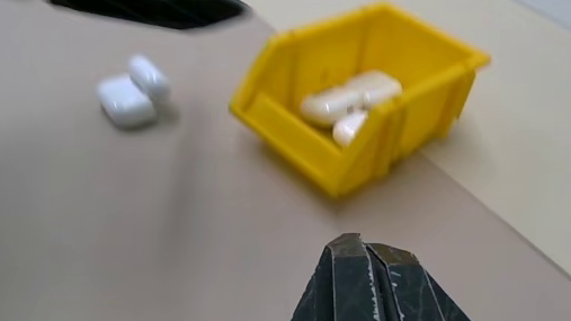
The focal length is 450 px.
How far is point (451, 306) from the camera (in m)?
0.069
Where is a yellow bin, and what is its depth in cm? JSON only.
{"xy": [311, 59], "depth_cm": 34.6}
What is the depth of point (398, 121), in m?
0.308
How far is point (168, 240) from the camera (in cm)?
29.1
